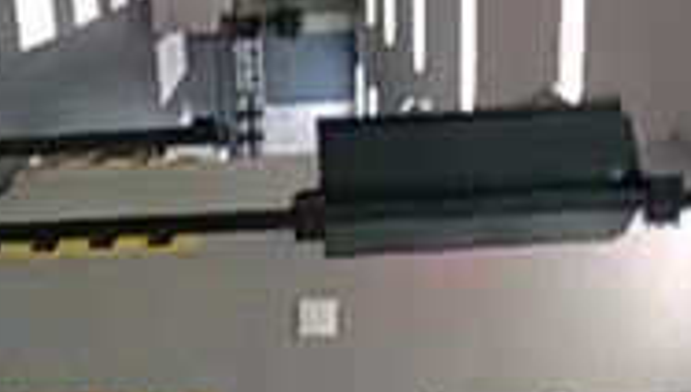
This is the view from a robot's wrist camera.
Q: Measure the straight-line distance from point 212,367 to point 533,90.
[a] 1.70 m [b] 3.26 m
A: [b]
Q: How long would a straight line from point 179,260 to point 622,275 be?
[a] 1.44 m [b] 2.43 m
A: [a]
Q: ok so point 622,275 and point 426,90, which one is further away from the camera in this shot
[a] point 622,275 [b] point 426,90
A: [b]
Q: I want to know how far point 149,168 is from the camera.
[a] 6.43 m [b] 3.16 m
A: [b]
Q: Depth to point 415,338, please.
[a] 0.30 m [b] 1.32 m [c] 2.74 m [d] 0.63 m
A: [c]
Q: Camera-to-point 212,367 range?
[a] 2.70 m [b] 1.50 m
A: [a]
